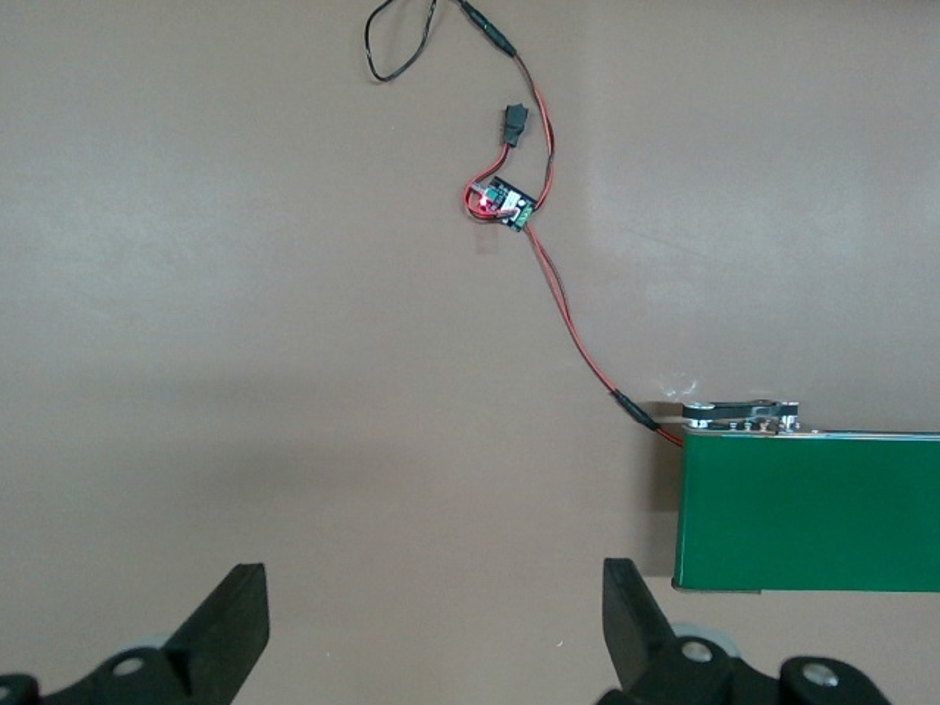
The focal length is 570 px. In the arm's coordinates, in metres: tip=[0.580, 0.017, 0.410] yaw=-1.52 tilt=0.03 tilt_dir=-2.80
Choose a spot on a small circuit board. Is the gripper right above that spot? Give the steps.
Small circuit board: at (501, 197)
Spot straight below the gripper: (461, 373)
Offset right in the image ≈ 0.042 m
Offset up in the image ≈ 0.172 m
Image right, in the arm's axes = (cos(yaw), sin(yaw)) = (cos(-1.52), sin(-1.52)) = (0.051, -0.999)
Image up, in the arm's axes = (-sin(yaw), cos(yaw)) = (0.999, 0.051)
Move = offset right * image right + offset up * image up = 0.042 * (0.051, -0.999) + 0.172 * (0.999, 0.051) = (0.174, -0.033) m
New position = tip + move = (0.580, 0.017) + (0.174, -0.033) = (0.754, -0.016) m
Length of the move = sqrt(0.174^2 + (-0.033)^2) = 0.177 m
Lined up (within 0.02 m)? 0.177 >= 0.02, so no
